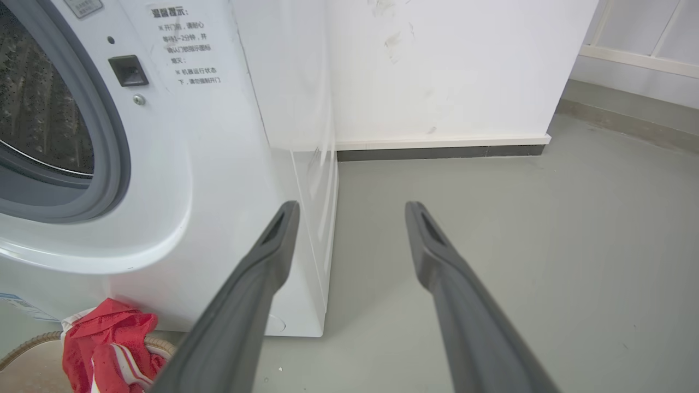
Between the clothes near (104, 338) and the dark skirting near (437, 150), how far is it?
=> 907 millimeters
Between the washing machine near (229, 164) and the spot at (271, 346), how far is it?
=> 416 millimeters
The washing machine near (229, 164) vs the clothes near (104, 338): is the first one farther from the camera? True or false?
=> false
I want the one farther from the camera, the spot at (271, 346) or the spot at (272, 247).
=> the spot at (271, 346)
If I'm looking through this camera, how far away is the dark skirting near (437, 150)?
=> 898 millimeters
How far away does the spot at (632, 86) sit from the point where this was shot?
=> 1085 millimeters
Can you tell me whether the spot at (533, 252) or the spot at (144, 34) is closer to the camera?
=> the spot at (144, 34)
